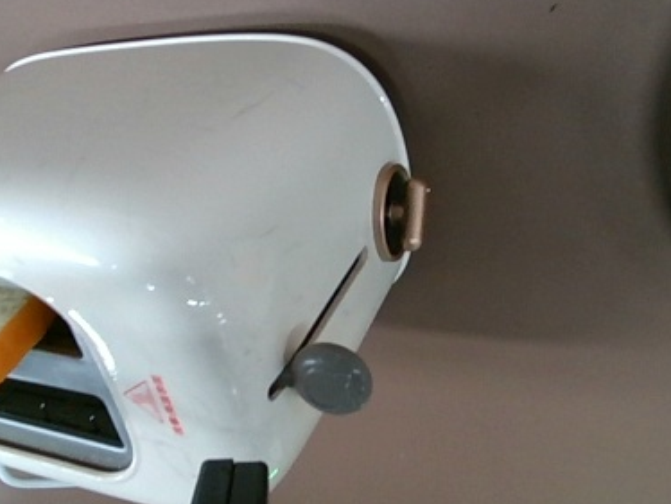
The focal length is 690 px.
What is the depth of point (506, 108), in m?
0.280
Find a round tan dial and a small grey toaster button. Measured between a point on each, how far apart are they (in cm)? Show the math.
Round tan dial: pixel (397, 212), depth: about 27.5 cm
Small grey toaster button: pixel (334, 379), depth: about 19.8 cm
Gap across the image: about 6.0 cm
Depth gap = 27.5 - 19.8 = 7.7 cm
Straight-line distance = sqrt(gap across the image^2 + depth gap^2) = sqrt(6.0^2 + 7.7^2) = 9.8 cm
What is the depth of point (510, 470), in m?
0.393
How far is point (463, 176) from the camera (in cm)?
30.5
